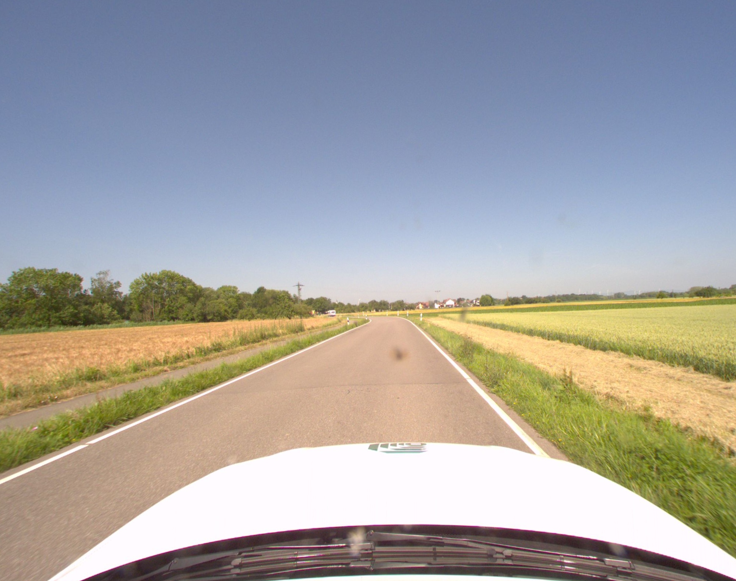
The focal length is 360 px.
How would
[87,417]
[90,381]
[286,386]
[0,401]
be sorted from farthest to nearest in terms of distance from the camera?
[90,381]
[0,401]
[286,386]
[87,417]

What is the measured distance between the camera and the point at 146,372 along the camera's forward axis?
12276mm

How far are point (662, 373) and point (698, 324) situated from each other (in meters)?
15.4

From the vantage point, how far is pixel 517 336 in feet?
71.7

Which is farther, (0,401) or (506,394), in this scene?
(0,401)

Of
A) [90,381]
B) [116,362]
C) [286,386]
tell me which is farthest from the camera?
[116,362]

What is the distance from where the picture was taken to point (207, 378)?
8.63 metres

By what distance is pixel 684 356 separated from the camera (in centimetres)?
978

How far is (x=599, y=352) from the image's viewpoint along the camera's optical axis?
43.8 ft

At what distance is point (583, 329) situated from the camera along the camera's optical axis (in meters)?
17.5

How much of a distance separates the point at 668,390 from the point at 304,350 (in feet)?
40.8

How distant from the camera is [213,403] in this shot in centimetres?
659

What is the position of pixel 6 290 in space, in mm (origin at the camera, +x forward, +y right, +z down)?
(82147, -76819, 111)

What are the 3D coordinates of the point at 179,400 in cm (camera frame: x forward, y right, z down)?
(721, -367, 214)

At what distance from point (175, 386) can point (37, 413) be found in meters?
2.96

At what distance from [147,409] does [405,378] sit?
4.83m

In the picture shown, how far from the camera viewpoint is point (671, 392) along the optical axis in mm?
6967

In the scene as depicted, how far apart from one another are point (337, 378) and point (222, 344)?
13420 mm

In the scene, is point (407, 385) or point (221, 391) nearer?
point (407, 385)

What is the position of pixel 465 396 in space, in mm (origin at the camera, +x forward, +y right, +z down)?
(6013, 1715, 1811)

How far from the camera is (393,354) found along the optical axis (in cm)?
1179

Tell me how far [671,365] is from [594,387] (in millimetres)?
5867

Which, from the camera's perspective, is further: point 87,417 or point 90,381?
point 90,381
